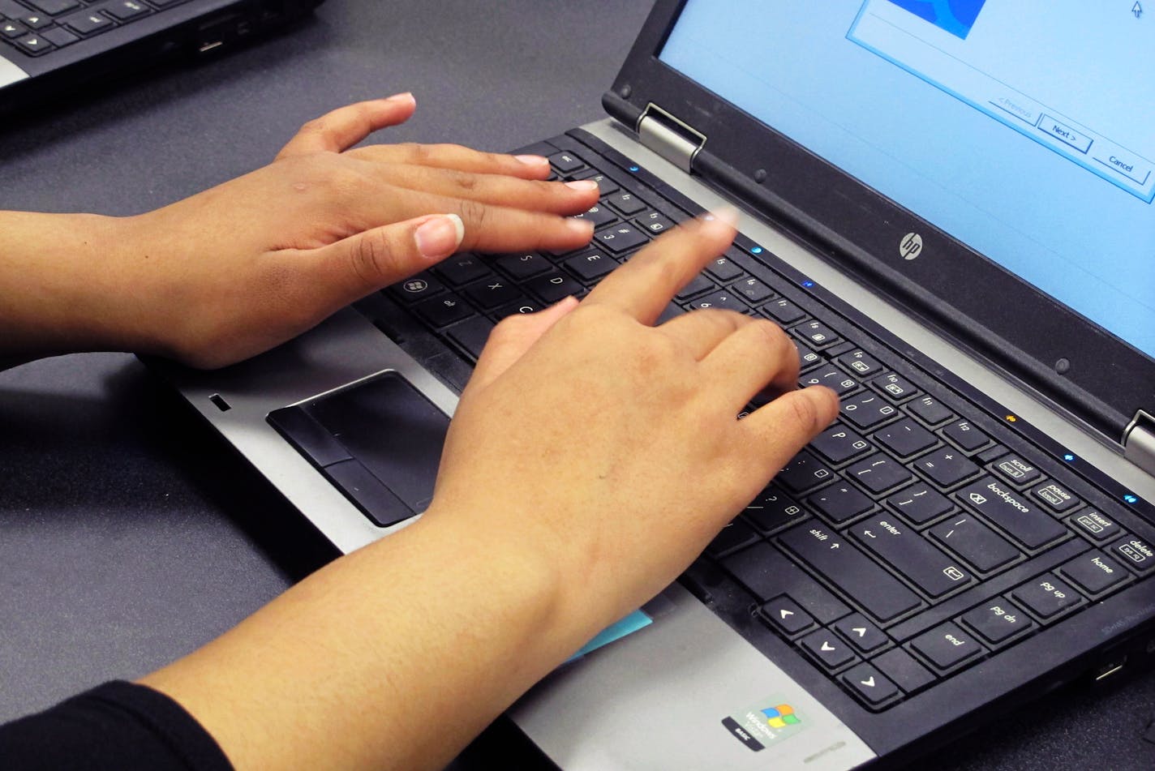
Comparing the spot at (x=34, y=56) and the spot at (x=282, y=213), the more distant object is the spot at (x=34, y=56).
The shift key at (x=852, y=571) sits 25.0 in from the camera.
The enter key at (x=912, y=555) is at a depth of 25.2 in.
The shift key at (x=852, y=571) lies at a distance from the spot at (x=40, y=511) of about 11.0 in.
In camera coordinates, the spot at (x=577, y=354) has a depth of 25.3 in.
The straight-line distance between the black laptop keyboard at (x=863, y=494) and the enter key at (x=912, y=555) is 1.3 in.
